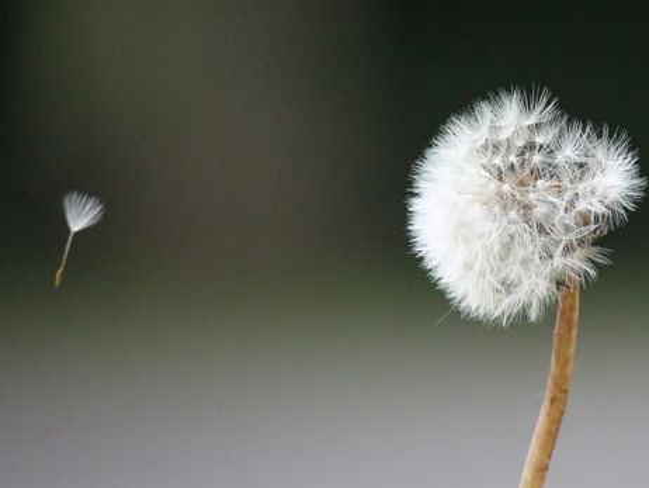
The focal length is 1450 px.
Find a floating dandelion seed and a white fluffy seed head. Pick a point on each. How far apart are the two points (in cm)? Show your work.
Floating dandelion seed: pixel (77, 221), depth ≈ 24.5 cm
White fluffy seed head: pixel (519, 203), depth ≈ 20.6 cm
Gap in the image plane ≈ 7.1 cm
Depth gap = 24.5 − 20.6 = 3.9 cm
Total distance = √(gap in the image plane² + depth gap²) = √(7.1² + 3.9²) = 8.1 cm
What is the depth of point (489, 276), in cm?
21.2
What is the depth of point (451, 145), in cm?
21.9
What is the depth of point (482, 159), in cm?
21.2
